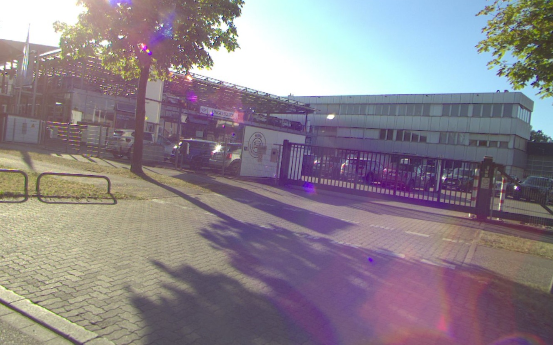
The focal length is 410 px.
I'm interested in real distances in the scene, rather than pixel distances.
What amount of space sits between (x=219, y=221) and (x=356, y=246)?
8.85 feet

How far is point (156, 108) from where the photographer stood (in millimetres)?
20689

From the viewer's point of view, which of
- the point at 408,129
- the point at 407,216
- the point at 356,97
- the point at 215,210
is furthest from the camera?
the point at 356,97

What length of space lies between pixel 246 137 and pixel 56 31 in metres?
7.79

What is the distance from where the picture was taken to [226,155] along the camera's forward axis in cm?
1761

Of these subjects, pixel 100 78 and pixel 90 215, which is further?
pixel 100 78

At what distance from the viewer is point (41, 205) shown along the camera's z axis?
7742mm

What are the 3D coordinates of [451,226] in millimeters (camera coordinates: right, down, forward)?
(4367, 1292, 10612)

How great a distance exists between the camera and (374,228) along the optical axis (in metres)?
9.25

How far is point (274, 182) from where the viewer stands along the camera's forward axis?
1715cm

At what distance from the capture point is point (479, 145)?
5359cm

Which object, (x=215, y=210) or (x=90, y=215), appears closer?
(x=90, y=215)

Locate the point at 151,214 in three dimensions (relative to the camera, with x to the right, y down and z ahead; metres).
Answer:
(-2.48, 0.80, 8.06)

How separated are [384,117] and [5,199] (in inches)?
2326

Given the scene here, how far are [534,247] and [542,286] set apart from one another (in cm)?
358

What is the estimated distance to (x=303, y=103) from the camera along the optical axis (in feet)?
238

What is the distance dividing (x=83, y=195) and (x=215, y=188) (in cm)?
455

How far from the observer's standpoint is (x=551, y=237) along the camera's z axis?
1079 centimetres

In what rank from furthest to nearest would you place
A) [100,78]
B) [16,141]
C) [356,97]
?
[356,97] > [100,78] > [16,141]

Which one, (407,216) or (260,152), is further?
(260,152)

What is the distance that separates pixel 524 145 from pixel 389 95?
1825 cm

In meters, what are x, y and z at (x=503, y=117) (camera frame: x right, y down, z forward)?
(27.72, -6.51, 51.79)

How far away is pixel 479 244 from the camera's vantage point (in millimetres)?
8627
